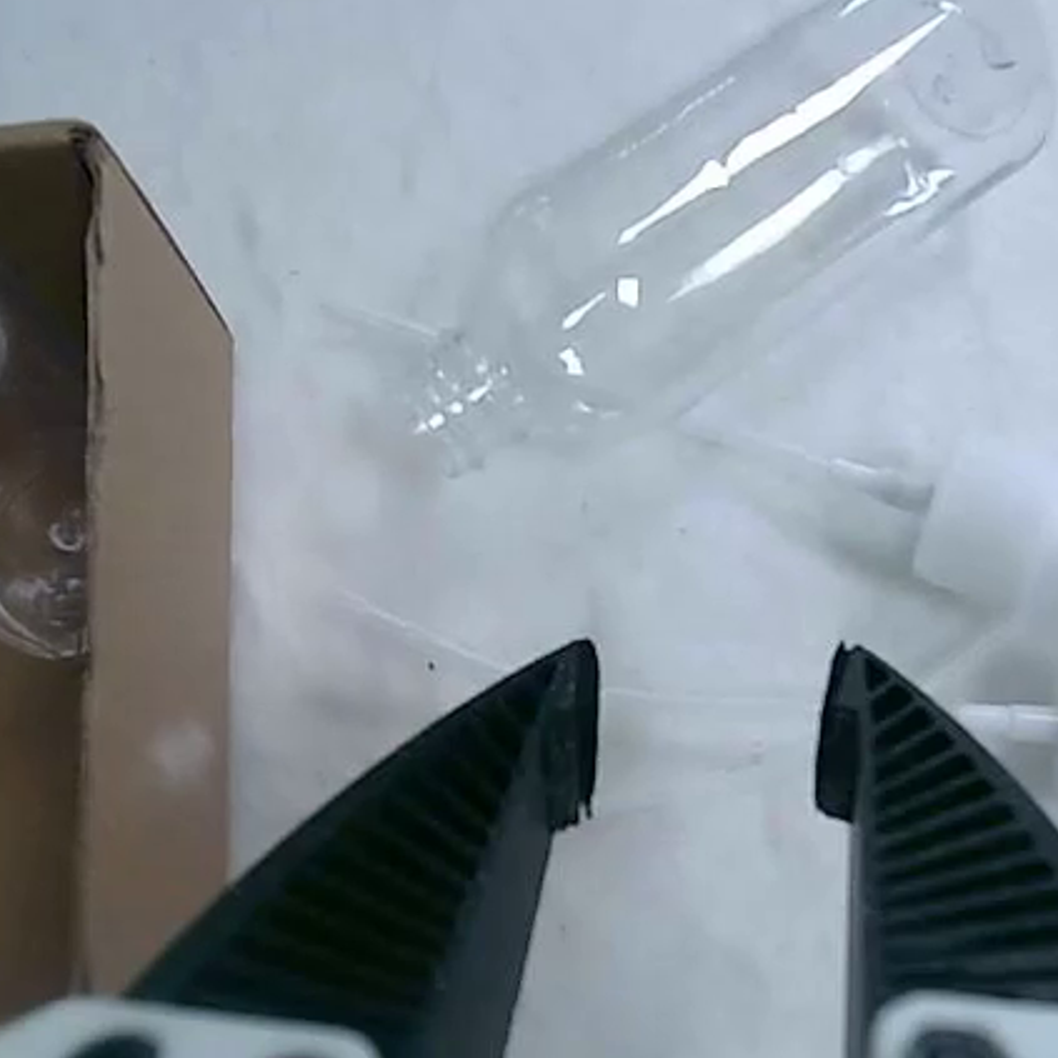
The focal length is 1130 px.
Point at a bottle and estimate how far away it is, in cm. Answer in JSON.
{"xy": [899, 96], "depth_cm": 21.4}
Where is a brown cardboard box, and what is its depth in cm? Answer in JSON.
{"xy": [36, 809], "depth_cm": 17.2}
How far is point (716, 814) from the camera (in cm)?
17.4
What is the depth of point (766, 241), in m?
0.20
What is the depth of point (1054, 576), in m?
0.17
